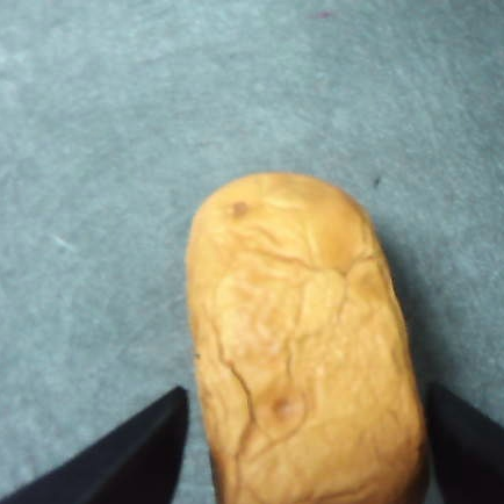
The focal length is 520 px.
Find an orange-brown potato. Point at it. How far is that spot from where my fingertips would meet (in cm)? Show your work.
Where the fingertips would meet: at (308, 402), depth ≈ 12.3 cm
Orange-brown potato: at (302, 348), depth ≈ 10.1 cm
Forward = object depth − fingertip depth = 10.1 − 12.3 = -2.2 cm
Right of the fingertips ≈ -0.1 cm
Down from the fingertips ≈ -1.6 cm
Straight-line distance = √(forward² + right² + down²) = √((-2.2)² + (-0.1)² + (-1.6)²) = 2.7 cm
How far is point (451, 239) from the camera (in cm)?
15.5
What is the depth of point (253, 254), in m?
0.11
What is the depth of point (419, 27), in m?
0.18
